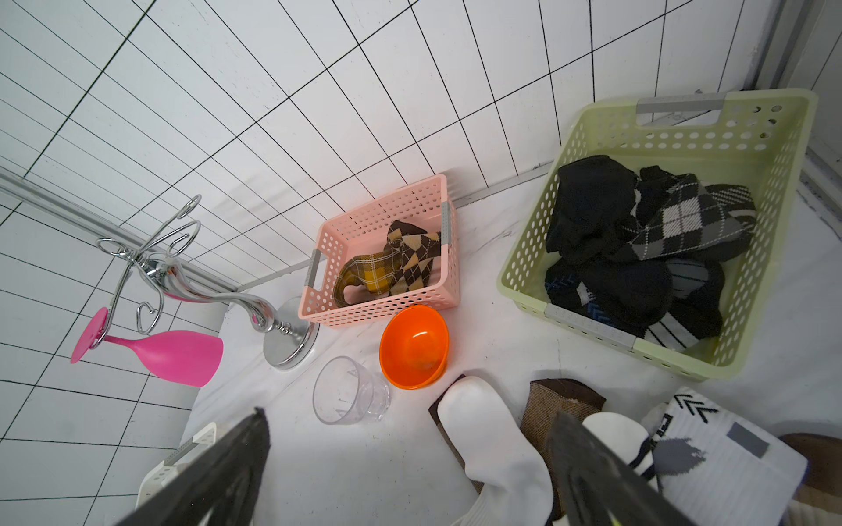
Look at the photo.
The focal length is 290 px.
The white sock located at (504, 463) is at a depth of 29.8 cm.
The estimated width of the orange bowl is 10.0 cm.
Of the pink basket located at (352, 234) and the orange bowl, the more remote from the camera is the pink basket.
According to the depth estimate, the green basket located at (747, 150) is 34.6 cm from the camera.
